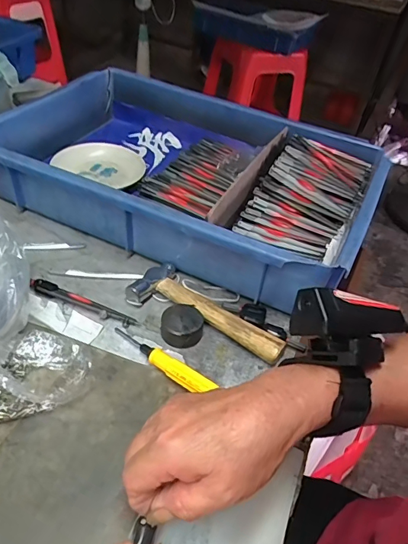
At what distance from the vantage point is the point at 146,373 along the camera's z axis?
14.76 inches

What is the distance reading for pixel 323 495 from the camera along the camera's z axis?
1.470 feet

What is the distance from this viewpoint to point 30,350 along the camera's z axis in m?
0.368

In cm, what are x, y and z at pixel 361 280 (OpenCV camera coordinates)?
(53.0, 2.9, 150.1)

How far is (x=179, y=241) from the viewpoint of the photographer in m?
0.441

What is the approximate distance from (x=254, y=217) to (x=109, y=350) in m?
0.238

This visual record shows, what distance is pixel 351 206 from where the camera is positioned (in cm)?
53.9

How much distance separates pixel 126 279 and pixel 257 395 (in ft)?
0.782

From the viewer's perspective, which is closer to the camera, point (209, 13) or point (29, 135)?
point (29, 135)

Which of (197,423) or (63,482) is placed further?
(63,482)

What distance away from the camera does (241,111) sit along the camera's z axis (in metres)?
0.629

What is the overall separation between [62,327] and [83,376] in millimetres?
69

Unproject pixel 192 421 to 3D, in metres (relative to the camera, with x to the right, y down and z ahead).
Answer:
(-0.006, 0.084, 0.243)

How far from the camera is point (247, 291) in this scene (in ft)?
1.464

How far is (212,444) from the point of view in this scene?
23.4 centimetres

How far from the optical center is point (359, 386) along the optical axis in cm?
26.4

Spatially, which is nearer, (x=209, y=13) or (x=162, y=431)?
(x=162, y=431)

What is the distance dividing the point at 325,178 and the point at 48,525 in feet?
1.523

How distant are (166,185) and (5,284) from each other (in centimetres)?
24.6

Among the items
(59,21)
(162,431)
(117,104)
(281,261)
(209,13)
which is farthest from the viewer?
(59,21)

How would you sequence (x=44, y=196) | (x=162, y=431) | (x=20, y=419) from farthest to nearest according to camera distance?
1. (x=44, y=196)
2. (x=20, y=419)
3. (x=162, y=431)

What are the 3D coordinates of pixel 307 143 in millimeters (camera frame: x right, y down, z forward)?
(133, -166, 586)

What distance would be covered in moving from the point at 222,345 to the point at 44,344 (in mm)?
158
